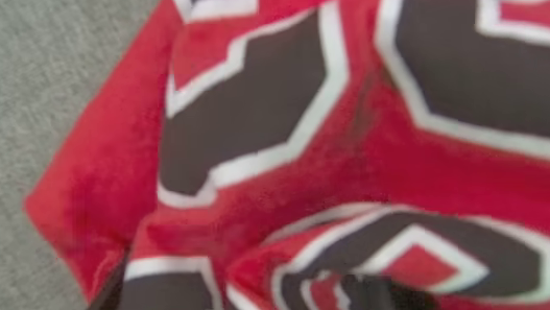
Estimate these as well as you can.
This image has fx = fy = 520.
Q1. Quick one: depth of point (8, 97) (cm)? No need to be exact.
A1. That's 10 cm.

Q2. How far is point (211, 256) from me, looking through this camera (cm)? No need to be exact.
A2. It's roughly 8 cm from the lens.

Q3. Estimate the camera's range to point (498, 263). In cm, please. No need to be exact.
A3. Roughly 6 cm.

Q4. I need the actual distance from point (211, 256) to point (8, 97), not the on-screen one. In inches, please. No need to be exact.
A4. Approximately 2 in.

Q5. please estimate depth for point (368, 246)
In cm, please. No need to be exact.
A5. Roughly 7 cm.

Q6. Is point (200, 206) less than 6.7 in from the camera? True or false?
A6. True.

